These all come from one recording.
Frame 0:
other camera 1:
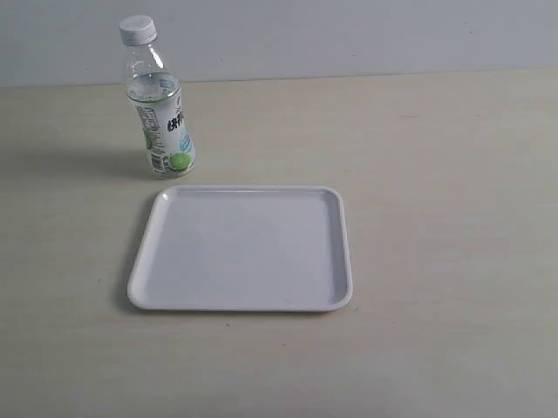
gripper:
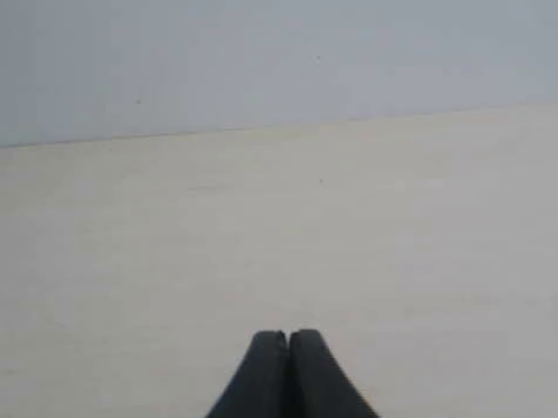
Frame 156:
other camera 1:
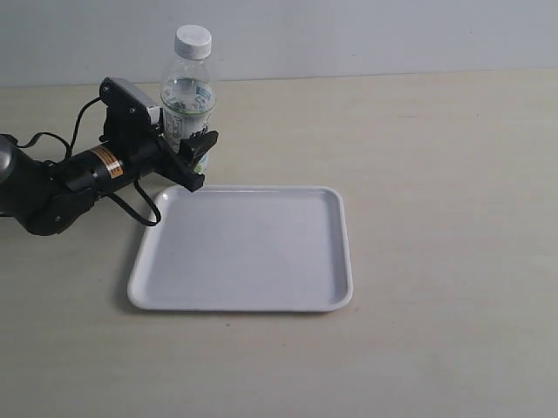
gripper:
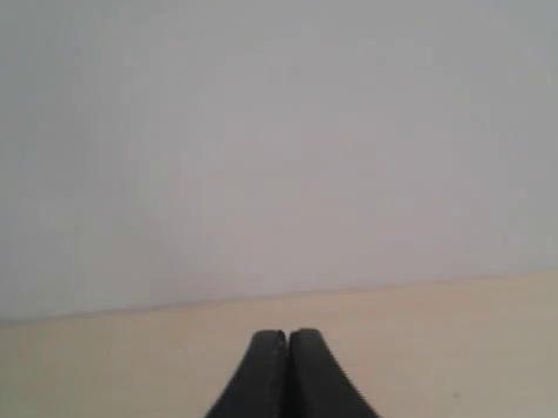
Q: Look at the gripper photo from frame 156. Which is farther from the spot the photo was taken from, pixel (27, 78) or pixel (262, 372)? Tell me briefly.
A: Pixel (27, 78).
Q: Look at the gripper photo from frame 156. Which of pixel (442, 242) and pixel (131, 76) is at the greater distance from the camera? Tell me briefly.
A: That would be pixel (442, 242).
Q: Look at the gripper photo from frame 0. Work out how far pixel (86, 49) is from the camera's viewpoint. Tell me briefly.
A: It's 24.8 in away.
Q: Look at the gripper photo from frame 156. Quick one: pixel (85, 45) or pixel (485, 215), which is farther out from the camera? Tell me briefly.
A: Pixel (485, 215) is the farther one.
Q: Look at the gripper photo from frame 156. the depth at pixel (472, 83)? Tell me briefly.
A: About 18.5 in.
